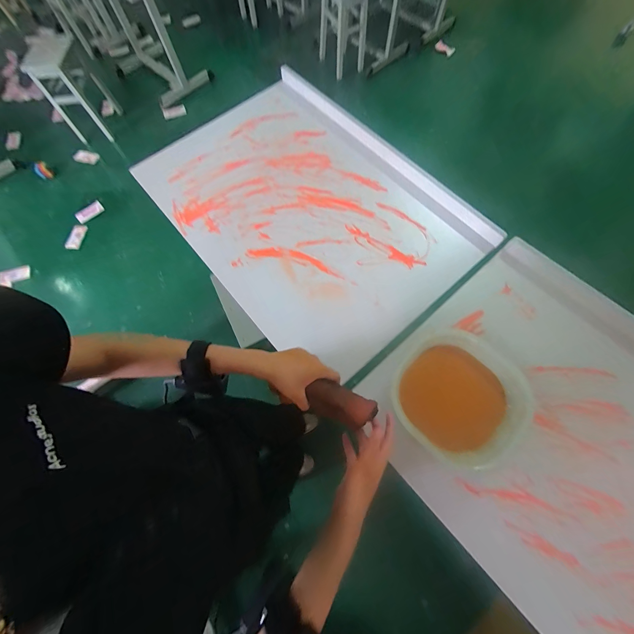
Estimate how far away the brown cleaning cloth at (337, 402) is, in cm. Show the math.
Edges: (305, 388), (371, 421)
Real size ≈ 11.2 cm
Size in pixels = √((371 − 305)² + (421 − 388)²) = 74 px
Focal length ≈ 280 px
Distance = focal length × real size ÷ size in pixels = 280 × 11.2 ÷ 74 = 42.4 cm
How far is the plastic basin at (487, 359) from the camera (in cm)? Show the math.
Edges: (409, 355), (517, 441)
Real size ≈ 28.2 cm
Size in pixels = √((517 − 409)² + (441 − 355)²) = 138 px
Distance = focal length × real size ÷ size in pixels = 280 × 28.2 ÷ 138 = 57.2 cm
